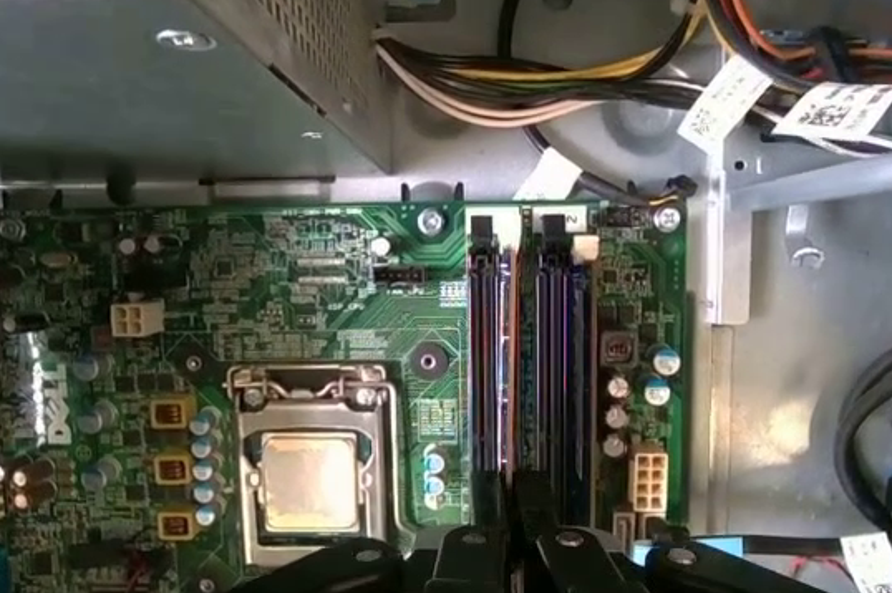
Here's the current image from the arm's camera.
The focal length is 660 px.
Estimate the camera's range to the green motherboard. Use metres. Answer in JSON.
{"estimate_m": 0.208}
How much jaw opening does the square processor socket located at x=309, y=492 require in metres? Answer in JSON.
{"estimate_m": 0.031}
